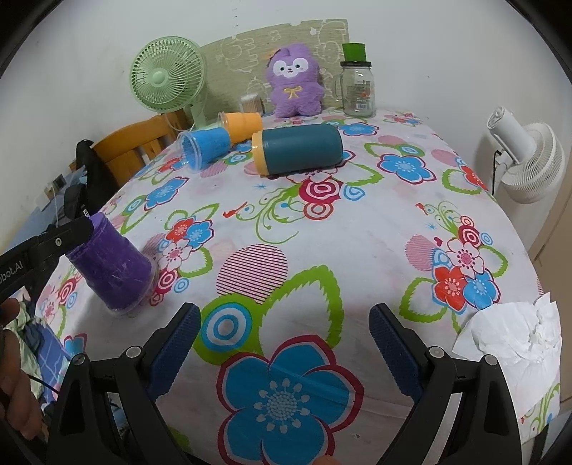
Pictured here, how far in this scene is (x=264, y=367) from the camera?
118mm

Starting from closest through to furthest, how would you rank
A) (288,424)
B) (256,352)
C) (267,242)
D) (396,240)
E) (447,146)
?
(288,424) → (256,352) → (396,240) → (267,242) → (447,146)

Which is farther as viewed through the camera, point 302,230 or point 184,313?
point 302,230

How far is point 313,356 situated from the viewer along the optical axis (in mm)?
119

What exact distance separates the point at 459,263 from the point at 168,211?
0.336 m

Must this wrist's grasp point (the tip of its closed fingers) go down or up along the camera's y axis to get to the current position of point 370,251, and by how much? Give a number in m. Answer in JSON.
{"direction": "up", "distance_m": 0.031}

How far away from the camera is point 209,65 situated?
484 mm

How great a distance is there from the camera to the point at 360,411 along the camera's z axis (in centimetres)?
8.9

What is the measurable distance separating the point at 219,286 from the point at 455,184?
293mm

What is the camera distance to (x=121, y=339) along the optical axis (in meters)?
0.142

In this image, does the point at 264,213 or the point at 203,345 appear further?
the point at 264,213

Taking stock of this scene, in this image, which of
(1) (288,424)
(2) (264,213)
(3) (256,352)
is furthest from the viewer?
(2) (264,213)

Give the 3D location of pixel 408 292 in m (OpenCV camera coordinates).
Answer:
(0.087, 0.033, 0.134)

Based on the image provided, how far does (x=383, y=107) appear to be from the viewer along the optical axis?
0.499 m

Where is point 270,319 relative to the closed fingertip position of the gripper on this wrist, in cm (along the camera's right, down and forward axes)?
(-1.1, 1.4, 1.2)

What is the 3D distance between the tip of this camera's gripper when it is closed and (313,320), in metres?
0.023

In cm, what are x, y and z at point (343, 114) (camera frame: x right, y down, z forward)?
(14.7, -32.2, 46.4)

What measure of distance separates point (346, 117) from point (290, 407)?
1.770ft

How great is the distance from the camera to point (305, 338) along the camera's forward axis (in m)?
0.128

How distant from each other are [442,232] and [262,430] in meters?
0.207

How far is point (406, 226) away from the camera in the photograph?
176 mm

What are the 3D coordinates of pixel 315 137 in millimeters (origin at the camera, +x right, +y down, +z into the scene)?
(37, -128, 239)

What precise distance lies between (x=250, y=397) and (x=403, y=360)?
0.288 feet

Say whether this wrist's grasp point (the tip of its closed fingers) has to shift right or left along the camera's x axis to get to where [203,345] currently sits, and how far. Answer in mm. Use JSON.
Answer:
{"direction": "left", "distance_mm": 57}

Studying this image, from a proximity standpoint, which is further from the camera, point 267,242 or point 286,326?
point 267,242

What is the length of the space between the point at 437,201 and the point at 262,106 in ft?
1.886

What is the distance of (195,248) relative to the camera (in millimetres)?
207
